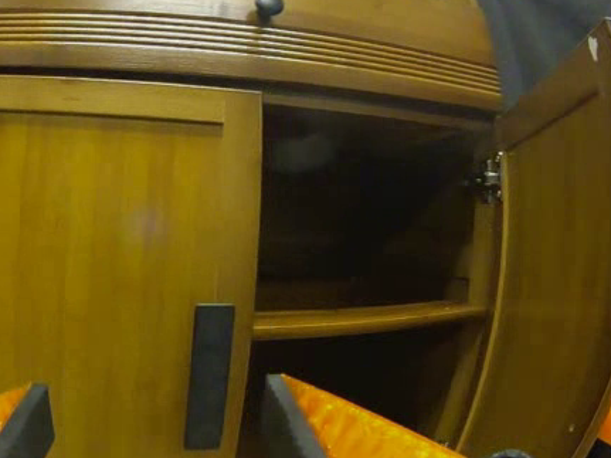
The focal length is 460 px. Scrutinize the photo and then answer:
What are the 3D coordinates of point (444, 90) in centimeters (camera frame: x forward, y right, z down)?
(44.3, 15.5, -15.5)

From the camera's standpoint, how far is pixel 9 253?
29.5cm

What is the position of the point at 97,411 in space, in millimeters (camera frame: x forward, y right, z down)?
(331, -162, 185)

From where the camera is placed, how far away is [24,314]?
0.303 meters

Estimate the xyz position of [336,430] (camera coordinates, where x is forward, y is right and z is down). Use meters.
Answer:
(0.121, 0.014, 0.066)

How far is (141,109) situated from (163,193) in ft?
0.260

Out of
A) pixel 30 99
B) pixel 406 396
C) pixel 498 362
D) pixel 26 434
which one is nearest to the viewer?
pixel 26 434

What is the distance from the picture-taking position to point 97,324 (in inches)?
12.91

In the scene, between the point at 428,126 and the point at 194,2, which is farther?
the point at 428,126

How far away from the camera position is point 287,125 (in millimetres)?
457

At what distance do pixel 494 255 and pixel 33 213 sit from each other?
457 mm

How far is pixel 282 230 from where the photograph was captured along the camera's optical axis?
74.6 cm

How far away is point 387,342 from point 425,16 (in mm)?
514

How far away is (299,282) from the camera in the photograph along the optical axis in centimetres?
77.0

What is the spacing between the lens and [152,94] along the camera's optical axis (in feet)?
1.092

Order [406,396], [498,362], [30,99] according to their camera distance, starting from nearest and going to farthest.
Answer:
[30,99], [498,362], [406,396]

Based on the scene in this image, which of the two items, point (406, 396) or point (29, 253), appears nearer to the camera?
point (29, 253)

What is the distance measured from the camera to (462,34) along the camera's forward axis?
0.459m

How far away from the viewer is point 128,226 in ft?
1.095

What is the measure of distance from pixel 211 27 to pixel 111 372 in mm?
348

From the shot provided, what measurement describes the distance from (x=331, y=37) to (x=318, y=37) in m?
0.014

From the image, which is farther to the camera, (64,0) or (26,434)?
(64,0)

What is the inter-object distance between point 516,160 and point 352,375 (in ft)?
1.657
